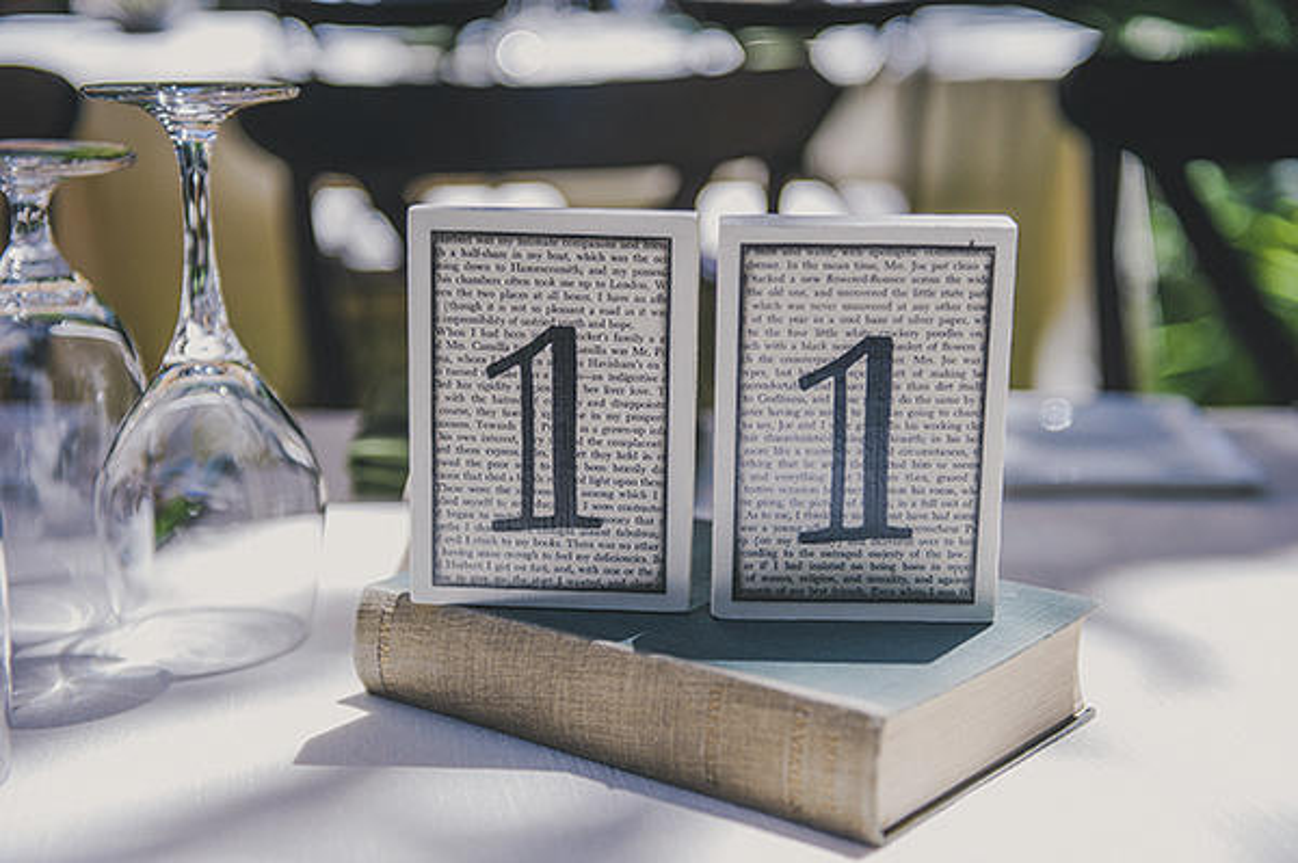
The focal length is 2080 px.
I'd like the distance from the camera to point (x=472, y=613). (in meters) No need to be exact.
The camera sees point (x=472, y=613) at a depth of 0.66 meters.
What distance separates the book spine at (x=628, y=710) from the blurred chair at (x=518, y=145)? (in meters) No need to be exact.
Measured in 3D, the distance from the book spine at (x=628, y=710) to the blurred chair at (x=518, y=145) is 0.93 meters.
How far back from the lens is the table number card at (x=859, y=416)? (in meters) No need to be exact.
The camera sees the table number card at (x=859, y=416) at a depth of 0.65 meters.
